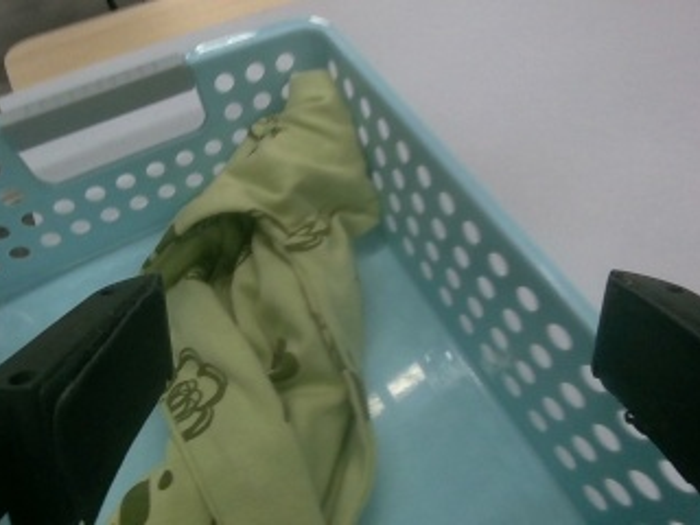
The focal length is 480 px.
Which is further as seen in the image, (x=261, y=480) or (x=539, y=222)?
(x=539, y=222)

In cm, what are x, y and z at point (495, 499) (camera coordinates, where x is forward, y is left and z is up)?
(18.8, -5.7, -9.4)

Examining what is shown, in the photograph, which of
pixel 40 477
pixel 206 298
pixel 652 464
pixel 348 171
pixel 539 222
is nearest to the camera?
pixel 40 477

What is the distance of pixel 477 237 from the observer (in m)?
0.169

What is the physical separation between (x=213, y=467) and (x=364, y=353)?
0.086 metres

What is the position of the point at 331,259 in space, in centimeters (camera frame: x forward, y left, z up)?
(19.6, 0.8, 0.1)

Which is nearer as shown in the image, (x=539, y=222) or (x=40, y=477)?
(x=40, y=477)

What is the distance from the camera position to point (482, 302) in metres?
0.182

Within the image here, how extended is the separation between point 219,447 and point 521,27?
346 millimetres

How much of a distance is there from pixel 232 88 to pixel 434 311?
0.461 feet

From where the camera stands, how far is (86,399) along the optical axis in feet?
0.210

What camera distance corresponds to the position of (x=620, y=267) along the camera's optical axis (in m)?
0.244

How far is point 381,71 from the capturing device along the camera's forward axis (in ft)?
1.062

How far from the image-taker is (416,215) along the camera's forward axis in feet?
0.670

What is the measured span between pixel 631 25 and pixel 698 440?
1.227ft

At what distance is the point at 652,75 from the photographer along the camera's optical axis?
12.63 inches

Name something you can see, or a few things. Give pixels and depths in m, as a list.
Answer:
- basket [484, 274]: 0.173 m
- cloth [270, 316]: 0.187 m

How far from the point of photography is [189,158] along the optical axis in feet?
0.763
